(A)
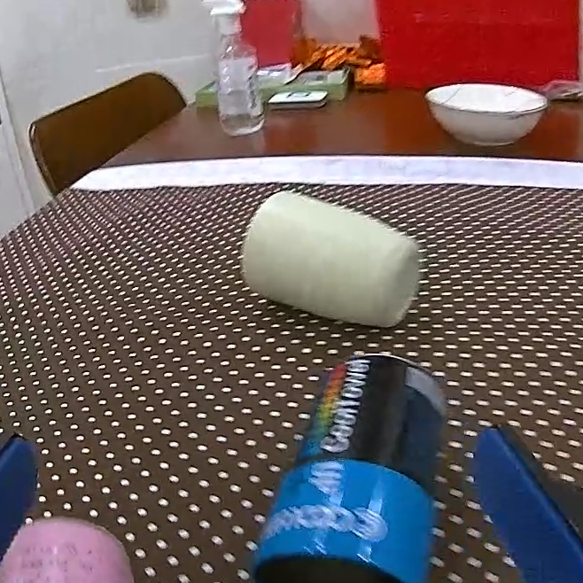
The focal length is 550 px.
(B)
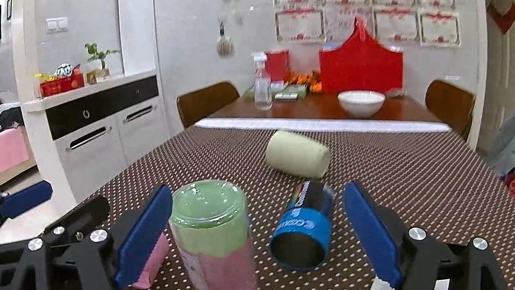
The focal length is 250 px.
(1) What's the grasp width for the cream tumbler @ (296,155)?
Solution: 7.6 cm
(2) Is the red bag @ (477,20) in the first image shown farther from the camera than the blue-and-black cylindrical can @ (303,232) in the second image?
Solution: yes
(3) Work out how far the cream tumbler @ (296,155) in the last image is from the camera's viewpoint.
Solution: 44.1 cm
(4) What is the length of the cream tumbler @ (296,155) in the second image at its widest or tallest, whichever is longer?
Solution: 12.1 cm
